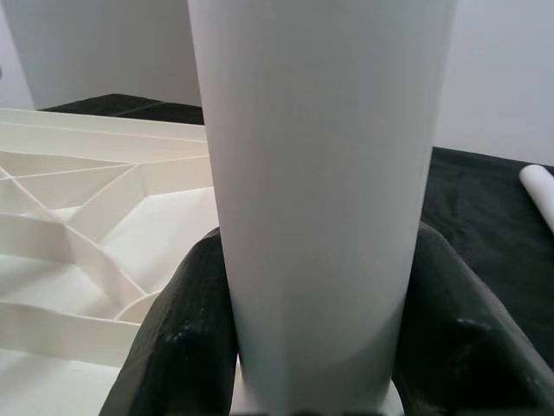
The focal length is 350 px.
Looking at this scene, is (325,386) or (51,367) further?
(51,367)

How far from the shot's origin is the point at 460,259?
0.064 metres

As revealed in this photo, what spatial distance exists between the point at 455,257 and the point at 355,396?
0.033 m

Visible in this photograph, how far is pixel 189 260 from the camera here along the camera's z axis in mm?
70

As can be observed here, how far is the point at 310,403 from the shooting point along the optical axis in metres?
0.068

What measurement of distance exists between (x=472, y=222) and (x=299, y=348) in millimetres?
335

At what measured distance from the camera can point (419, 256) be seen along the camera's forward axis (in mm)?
64

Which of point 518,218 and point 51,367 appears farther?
point 518,218

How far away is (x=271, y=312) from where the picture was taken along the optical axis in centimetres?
6.0

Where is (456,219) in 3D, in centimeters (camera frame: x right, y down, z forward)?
(17.6, 1.6, 34.5)

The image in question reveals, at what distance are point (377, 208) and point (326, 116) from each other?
16 mm

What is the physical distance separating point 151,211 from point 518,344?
0.916 ft

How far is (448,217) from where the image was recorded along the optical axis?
35.1 centimetres

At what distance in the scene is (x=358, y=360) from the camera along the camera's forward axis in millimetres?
63

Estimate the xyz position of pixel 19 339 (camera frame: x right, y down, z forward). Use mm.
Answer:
(-126, 66, 169)

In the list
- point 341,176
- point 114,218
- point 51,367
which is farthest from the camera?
point 114,218

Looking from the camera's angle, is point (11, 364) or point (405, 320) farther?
point (11, 364)

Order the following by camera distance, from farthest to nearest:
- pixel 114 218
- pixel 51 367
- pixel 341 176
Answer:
1. pixel 114 218
2. pixel 51 367
3. pixel 341 176

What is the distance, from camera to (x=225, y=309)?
64 millimetres

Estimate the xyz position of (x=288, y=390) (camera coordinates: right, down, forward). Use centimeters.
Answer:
(0.2, 3.6, 6.7)

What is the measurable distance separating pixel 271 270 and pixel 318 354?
18 mm

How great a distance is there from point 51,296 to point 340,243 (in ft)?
0.698

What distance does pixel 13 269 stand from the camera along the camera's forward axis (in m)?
0.224
